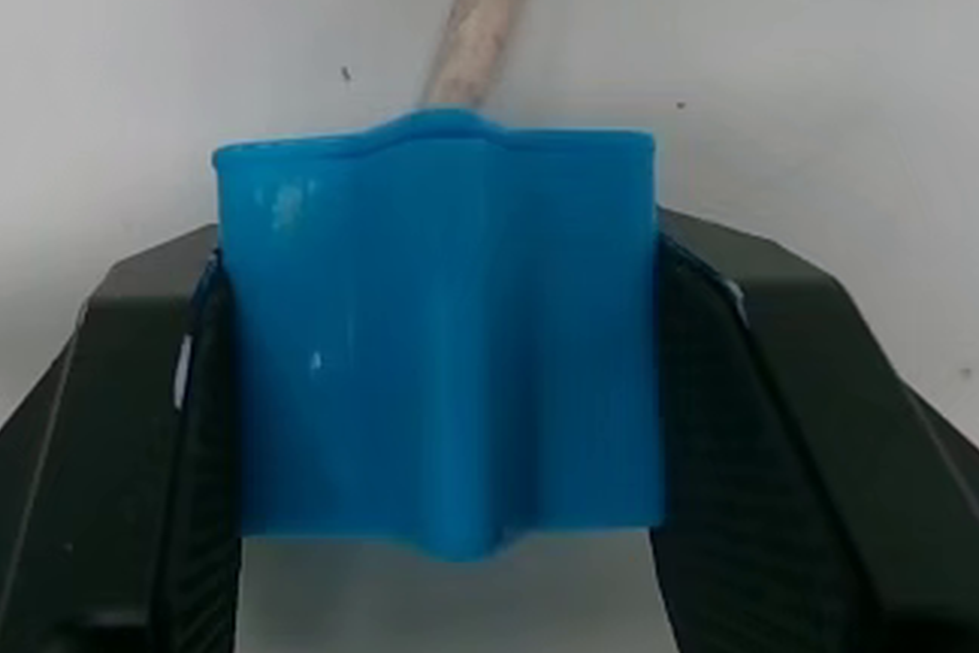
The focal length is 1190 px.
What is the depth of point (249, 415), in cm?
8.4
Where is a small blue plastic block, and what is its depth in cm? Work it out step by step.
Position in the image: (445, 273)
Opposite edges: (431, 110), (457, 556)
Size in the image = √((457 − 431)² + (556 − 110)²) = 447 px
Real size ≈ 3.0 cm
Distance from the camera = focal length × real size / size in the image = 1190 × 3.0 / 447 = 8.0 cm
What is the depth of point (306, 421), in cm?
8.3
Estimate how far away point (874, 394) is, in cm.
6.7
